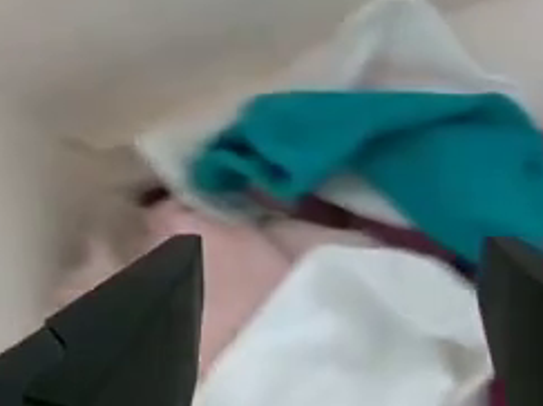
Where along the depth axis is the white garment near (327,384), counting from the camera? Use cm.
Approx. 23.0 cm
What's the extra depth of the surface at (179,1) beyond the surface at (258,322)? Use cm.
Approx. 4.2 cm
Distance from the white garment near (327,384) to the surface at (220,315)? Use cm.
Approx. 4.1 cm
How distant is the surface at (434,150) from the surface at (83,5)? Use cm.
Approx. 13.8 cm
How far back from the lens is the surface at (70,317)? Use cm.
Approx. 7.8 cm
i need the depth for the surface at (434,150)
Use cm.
Approx. 25.9 cm
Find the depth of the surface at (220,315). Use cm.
Approx. 24.0 cm
